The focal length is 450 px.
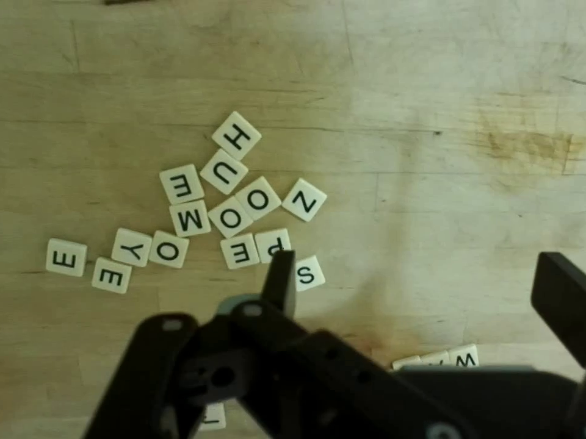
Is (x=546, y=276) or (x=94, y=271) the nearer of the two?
(x=546, y=276)

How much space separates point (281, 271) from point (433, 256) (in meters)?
0.153

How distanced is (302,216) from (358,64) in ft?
0.281

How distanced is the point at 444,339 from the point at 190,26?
0.236 metres

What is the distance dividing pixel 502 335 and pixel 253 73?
22.6 cm

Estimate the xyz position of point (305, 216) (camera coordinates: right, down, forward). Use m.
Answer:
(0.007, -0.002, 0.250)

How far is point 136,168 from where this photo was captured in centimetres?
24.2

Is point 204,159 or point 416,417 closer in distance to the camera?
point 416,417

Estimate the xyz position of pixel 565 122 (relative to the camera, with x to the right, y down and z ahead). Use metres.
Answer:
(0.151, -0.054, 0.237)

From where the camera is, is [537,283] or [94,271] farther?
[94,271]

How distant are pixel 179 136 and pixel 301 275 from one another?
10.4 centimetres

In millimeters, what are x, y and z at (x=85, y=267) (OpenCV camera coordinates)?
(-116, 27, 262)

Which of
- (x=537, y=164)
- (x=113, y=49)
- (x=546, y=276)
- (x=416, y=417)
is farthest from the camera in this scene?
(x=537, y=164)

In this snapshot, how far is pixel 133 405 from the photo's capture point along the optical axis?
86 millimetres

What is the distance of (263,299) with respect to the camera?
0.406 ft

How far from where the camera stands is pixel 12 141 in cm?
23.7

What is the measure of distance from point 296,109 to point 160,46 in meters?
0.071

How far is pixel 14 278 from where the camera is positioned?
10.37 inches

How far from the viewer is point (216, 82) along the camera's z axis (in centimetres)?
22.8

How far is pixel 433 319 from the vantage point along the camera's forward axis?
281 millimetres

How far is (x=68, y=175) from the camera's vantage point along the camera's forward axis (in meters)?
0.243

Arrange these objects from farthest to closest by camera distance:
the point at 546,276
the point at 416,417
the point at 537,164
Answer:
the point at 537,164 → the point at 546,276 → the point at 416,417

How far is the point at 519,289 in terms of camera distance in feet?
0.900
